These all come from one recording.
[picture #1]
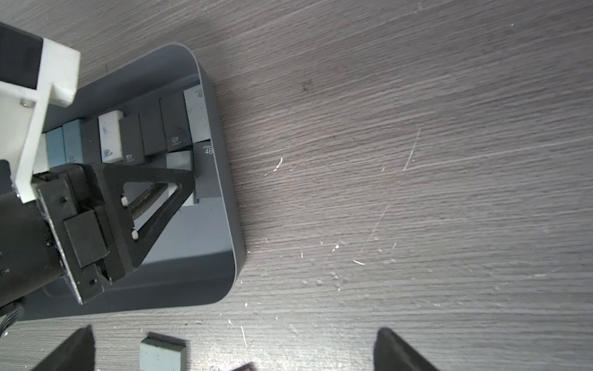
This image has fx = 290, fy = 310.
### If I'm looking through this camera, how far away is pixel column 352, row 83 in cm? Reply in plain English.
Seen from the camera, pixel column 352, row 83 lies at a depth of 22.2 cm.

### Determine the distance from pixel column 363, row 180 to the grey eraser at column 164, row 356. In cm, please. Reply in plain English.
Measured point to point, pixel column 363, row 180 and the grey eraser at column 164, row 356 are 22.5 cm apart.

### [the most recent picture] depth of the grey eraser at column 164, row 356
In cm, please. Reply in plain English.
From the lens, the grey eraser at column 164, row 356 is about 24.8 cm away.

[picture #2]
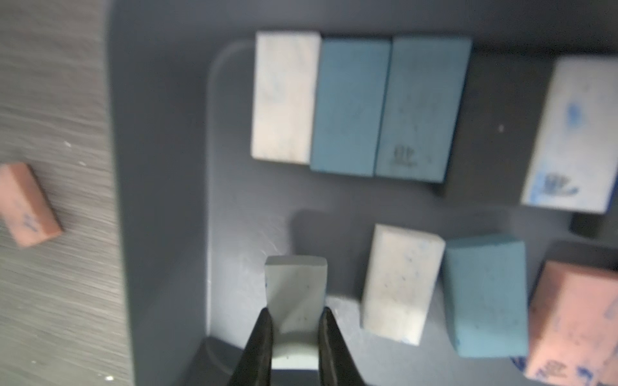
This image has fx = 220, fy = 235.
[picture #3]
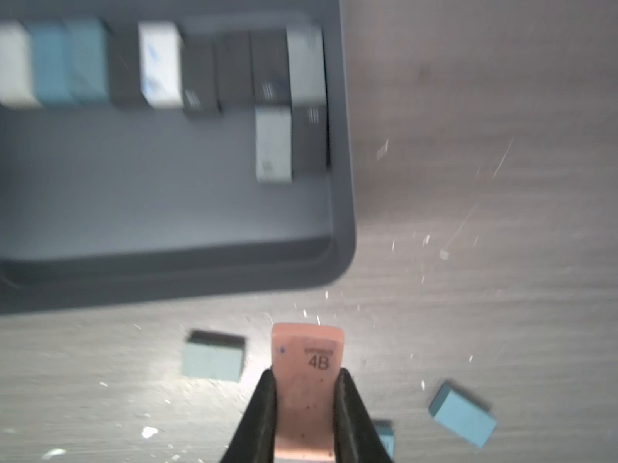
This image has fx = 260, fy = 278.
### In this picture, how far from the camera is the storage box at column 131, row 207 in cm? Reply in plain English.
From the lens, the storage box at column 131, row 207 is about 19.2 cm away.

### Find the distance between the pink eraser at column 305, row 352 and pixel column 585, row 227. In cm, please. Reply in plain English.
The pink eraser at column 305, row 352 and pixel column 585, row 227 sit about 24.5 cm from each other.

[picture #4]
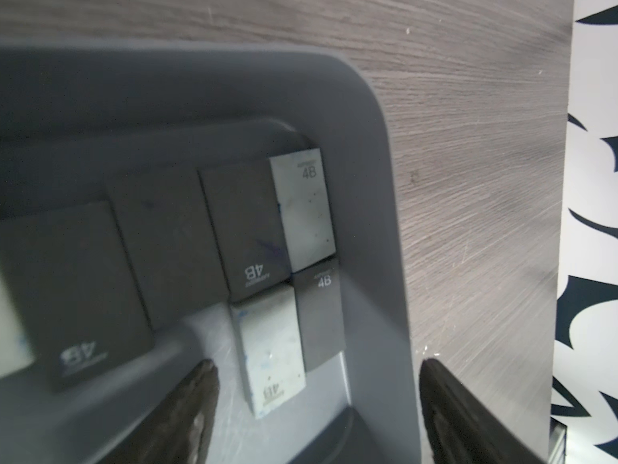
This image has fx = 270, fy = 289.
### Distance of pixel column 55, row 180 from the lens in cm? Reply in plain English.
Pixel column 55, row 180 lies at roughly 7.1 cm from the camera.

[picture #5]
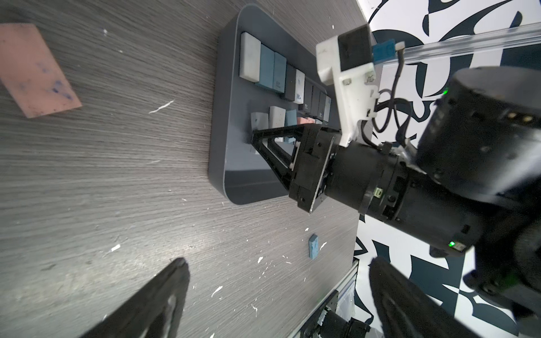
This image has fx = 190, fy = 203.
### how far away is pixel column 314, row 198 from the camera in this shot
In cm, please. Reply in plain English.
The z-distance from the camera to pixel column 314, row 198 is 15.0 cm.

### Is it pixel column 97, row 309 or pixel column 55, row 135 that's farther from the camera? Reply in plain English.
Given pixel column 97, row 309 and pixel column 55, row 135, the farther one from the lens is pixel column 97, row 309.

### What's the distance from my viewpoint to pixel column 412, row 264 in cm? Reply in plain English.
Judging by eye, pixel column 412, row 264 is 65.0 cm from the camera.

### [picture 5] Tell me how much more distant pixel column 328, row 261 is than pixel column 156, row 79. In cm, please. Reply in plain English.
Along the optical axis, pixel column 328, row 261 lies beyond pixel column 156, row 79 by 36.4 cm.

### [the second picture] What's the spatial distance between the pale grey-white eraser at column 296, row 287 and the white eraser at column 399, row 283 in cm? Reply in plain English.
The distance separating the pale grey-white eraser at column 296, row 287 and the white eraser at column 399, row 283 is roughly 4.3 cm.

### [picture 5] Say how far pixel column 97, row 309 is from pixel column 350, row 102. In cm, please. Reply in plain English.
As the crow flies, pixel column 97, row 309 to pixel column 350, row 102 is 26.1 cm.

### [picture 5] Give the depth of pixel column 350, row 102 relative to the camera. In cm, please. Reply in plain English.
The estimated depth of pixel column 350, row 102 from the camera is 16.1 cm.

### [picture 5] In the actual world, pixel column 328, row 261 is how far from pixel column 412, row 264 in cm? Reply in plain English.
As the crow flies, pixel column 328, row 261 to pixel column 412, row 264 is 35.6 cm.

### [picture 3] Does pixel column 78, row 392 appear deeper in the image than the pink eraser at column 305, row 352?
yes

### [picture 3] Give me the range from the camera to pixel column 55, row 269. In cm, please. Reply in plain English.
Measured from the camera, pixel column 55, row 269 is 19.5 cm away.

